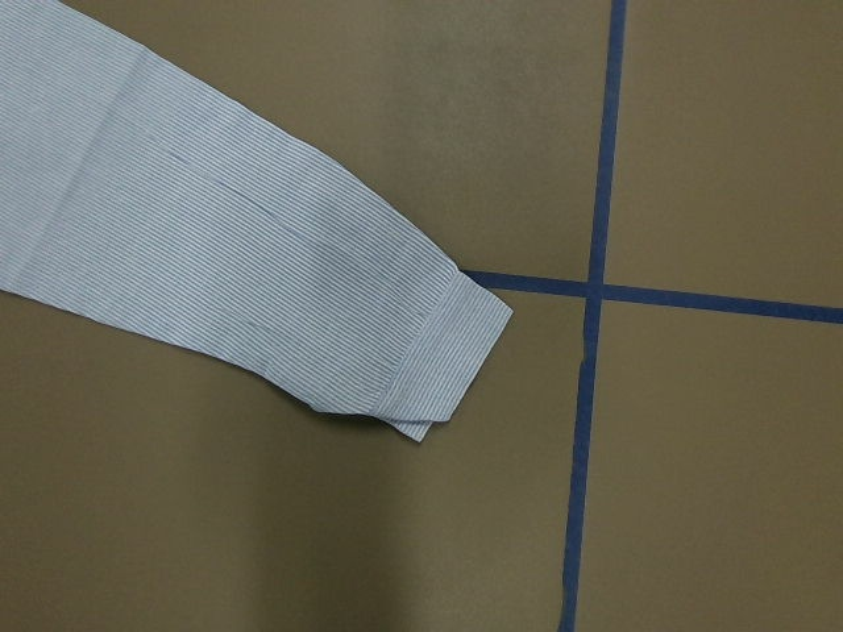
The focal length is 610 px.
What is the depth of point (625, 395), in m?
0.38
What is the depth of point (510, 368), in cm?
38.5
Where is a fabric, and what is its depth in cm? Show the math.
Position in the image: (165, 216)
Edge pixels: (160, 339), (272, 125)
Span in pixels = √((272 - 160)² + (339 - 125)²) = 242 px
Real span ≈ 15.6 cm
Depth = focal length · real span / span in pixels = 610 · 15.6 / 242 = 39.3 cm
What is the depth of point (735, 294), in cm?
38.7
